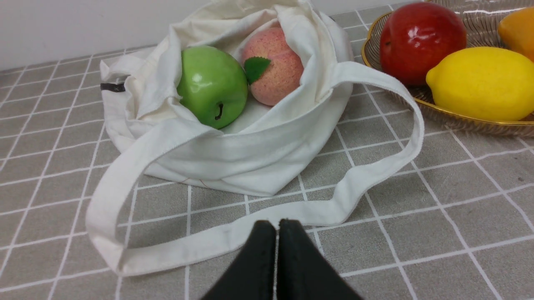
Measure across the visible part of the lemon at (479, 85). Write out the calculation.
Actual span: about 6.4 cm
Opposite edges: (479, 46), (479, 119)
Span in the image = 119 - 46 = 73 px
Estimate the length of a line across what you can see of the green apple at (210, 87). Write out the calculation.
Actual span: about 6.6 cm
Opposite edges: (179, 83), (247, 92)
Span in the image = sqrt((247 - 179)^2 + (92 - 83)^2) = 69 px
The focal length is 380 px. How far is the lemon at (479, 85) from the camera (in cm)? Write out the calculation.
Distance = focal length * actual span / span in the image = 380 * 6.4 / 73 = 33.3 cm
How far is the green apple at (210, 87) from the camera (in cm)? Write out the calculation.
Distance = focal length * actual span / span in the image = 380 * 6.6 / 69 = 36.3 cm
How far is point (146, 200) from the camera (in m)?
0.320
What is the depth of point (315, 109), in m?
0.285
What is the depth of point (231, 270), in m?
0.086
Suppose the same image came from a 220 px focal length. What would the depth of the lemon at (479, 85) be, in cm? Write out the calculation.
Distance = focal length * actual span / span in the image = 220 * 6.4 / 73 = 19.3 cm
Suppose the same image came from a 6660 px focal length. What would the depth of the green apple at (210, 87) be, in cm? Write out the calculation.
Distance = focal length * actual span / span in the image = 6660 * 6.6 / 69 = 637.0 cm
